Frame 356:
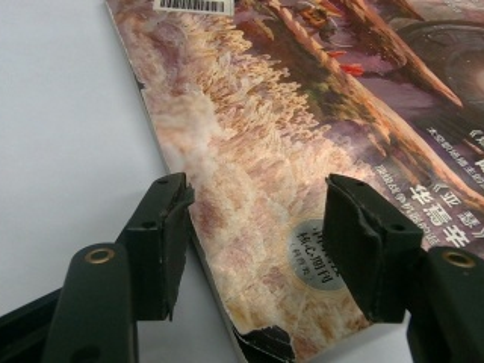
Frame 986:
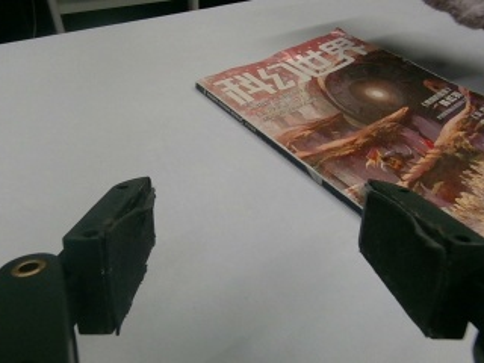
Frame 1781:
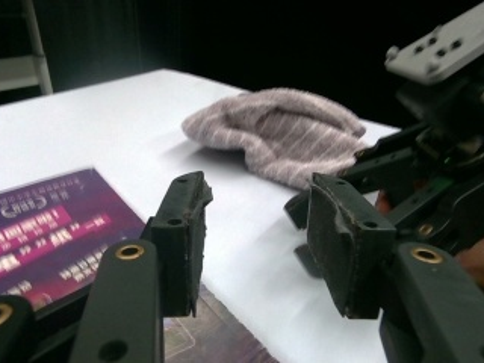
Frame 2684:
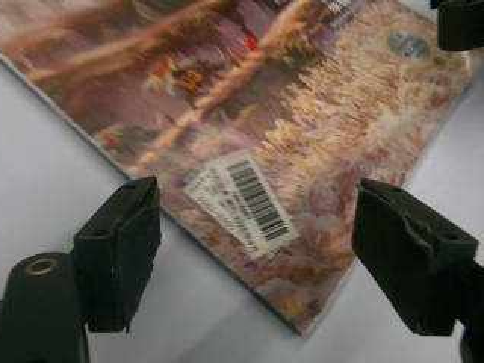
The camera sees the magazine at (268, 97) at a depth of 15.4 centimetres.
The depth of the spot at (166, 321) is 10.3 centimetres.
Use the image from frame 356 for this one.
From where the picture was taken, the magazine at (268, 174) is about 11.0 centimetres away.
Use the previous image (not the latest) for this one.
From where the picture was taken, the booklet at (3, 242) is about 19.9 centimetres away.
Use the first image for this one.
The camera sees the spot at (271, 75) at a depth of 14.6 centimetres.
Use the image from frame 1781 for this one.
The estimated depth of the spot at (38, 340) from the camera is 5.8 centimetres.
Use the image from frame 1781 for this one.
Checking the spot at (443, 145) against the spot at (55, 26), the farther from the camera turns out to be the spot at (55, 26).
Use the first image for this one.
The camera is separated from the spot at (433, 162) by 12.2 centimetres.
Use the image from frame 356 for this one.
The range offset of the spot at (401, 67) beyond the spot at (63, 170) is 4.4 centimetres.
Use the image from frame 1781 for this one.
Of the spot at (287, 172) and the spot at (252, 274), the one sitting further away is the spot at (287, 172).
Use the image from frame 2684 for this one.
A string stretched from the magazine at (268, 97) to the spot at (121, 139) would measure 6.9 centimetres.
